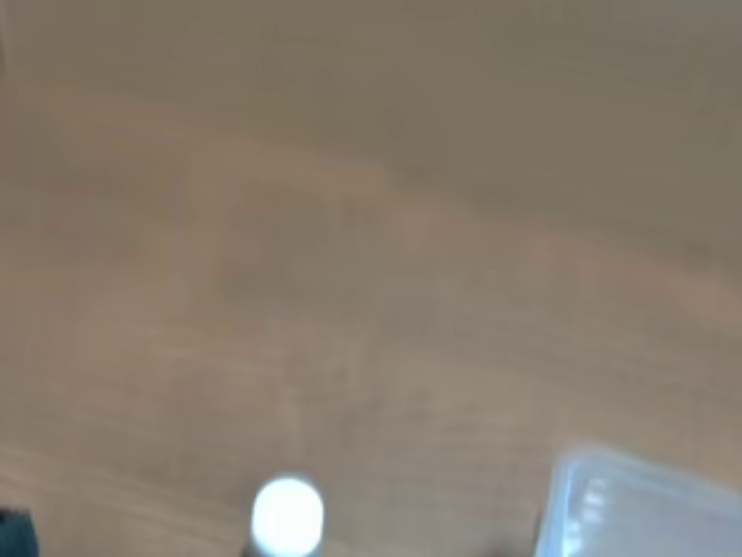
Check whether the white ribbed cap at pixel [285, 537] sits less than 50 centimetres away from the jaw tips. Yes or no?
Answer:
Yes
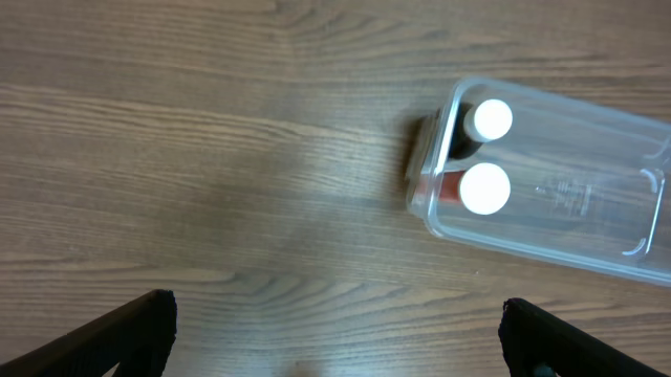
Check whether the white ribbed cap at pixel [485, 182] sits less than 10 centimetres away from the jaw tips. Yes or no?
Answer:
No
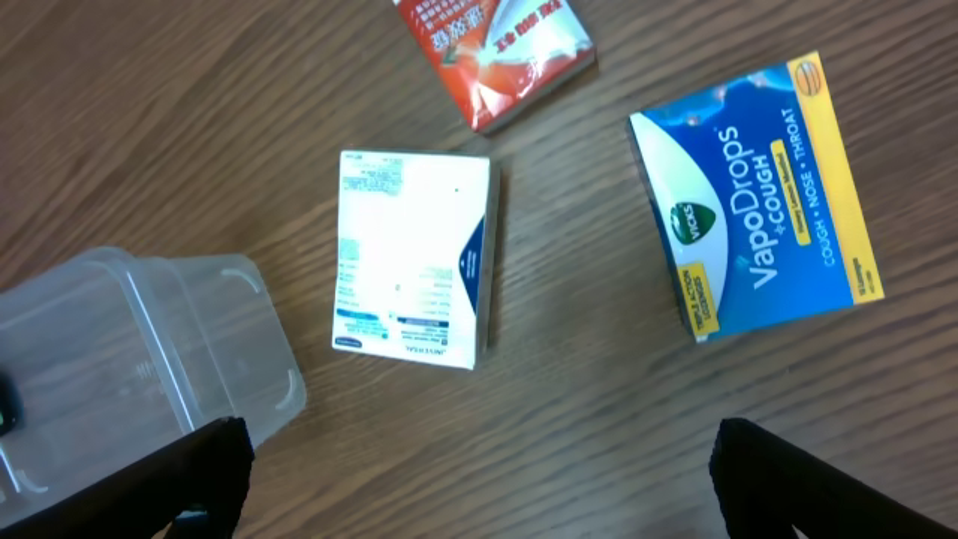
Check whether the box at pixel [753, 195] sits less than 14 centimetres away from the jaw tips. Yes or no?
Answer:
No
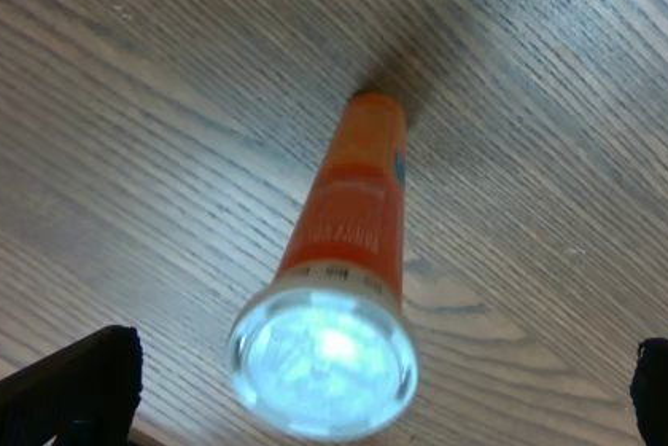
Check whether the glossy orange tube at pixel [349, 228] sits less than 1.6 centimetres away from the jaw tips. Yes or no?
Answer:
No
